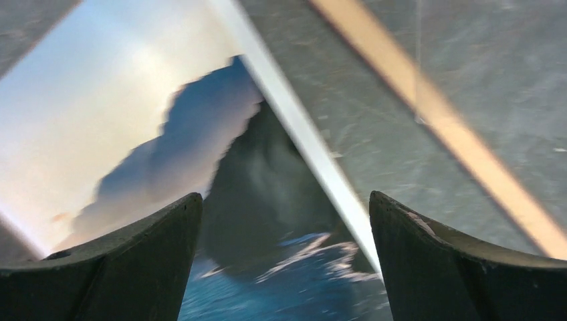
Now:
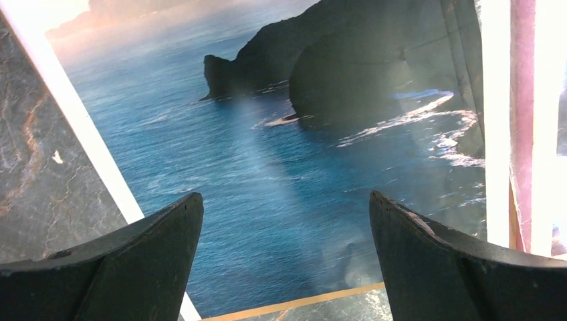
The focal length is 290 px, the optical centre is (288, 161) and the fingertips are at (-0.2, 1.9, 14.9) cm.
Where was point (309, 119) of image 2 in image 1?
[229, 268]
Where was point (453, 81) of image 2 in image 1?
[324, 225]
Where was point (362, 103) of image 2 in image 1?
[262, 252]
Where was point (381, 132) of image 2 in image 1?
[285, 268]
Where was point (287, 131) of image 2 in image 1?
[218, 278]
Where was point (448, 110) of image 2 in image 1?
[330, 245]
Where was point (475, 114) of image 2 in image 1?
[354, 243]
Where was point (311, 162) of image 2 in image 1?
[242, 296]
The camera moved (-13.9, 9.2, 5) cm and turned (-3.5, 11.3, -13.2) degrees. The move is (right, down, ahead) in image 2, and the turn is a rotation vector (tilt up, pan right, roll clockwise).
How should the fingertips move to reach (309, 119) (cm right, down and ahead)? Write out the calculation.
Same point in image 1: (229, 268)
Lens distortion: small
Without the rotation = (229, 268) rotated by (3.5, -11.3, 13.2) degrees = (146, 231)
Shift in x = 146 - 309 = -163 px
Pixels from centre = 146 - 288 = -142 px
Depth = (focal length * move right - pixels from centre * move ahead) / shift = (290 * (-13.9) - (-142) * 5) / (-163) = (-4031 - (-710)) / (-163) = -3321 / (-163) = 20.4 cm
Right of the camera = (x - centre x) * depth / focal length = (309 - 288) * 20.4 / 290 = 1.5 cm
Down from the camera = (y - centre y) * depth / focal length = (119 - 161) * 20.4 / 290 = -3.0 cm
Offset = (right, down, depth) - fingertips = (1.5, -3.0, 20.4) - (-0.2, 1.9, 14.9) = (1.7, -4.9, 5.5) cm
Is that point where the fingertips would close? no
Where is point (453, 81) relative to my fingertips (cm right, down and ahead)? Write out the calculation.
Same point in image 1: (324, 225)
Lens distortion: small
Without the rotation = (324, 225) rotated by (3.5, -11.3, 13.2) degrees = (254, 207)
Shift in x = 254 - 453 = -199 px
Pixels from centre = 254 - 288 = -34 px
Depth = (focal length * move right - pixels from centre * move ahead) / shift = (290 * (-13.9) - (-34) * 5) / (-199) = (-4031 - (-170)) / (-199) = -3861 / (-199) = 19.4 cm
Right of the camera ~ 11.2 cm
Down from the camera ~ -5.4 cm
Offset = (right, down, depth) - fingertips = (11.2, -5.4, 19.4) - (-0.2, 1.9, 14.9) = (11.4, -7.3, 4.5) cm
Is that point where the fingertips would close? no
